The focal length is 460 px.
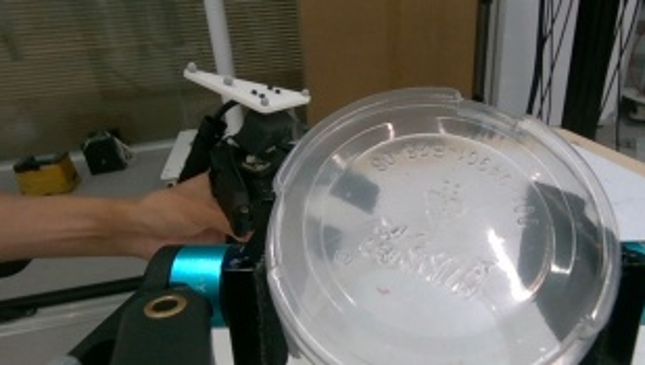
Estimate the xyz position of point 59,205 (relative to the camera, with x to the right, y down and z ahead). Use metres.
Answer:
(-0.211, 0.019, 0.387)

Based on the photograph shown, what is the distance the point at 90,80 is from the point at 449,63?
165.6 centimetres

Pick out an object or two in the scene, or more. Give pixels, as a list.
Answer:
- clear plastic cup (441,295)

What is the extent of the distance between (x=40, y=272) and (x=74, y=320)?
337mm

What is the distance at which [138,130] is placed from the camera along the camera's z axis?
7.928 feet

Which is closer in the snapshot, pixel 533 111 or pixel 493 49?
pixel 533 111

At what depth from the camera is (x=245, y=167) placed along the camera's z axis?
14.08 inches

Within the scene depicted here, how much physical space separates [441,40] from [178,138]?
1458mm

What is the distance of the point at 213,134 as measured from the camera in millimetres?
376

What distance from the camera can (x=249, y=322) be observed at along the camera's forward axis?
87mm

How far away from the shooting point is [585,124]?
1.344 m

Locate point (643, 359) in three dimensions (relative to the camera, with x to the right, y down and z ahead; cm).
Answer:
(20.7, 11.4, 26.8)

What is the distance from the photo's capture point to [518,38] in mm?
1960

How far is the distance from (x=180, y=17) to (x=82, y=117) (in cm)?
69.1

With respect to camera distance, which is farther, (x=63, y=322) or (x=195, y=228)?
(x=63, y=322)

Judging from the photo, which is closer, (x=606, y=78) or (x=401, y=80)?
(x=606, y=78)

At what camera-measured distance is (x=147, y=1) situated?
2.118 meters

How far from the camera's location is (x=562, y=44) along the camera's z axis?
133.9cm
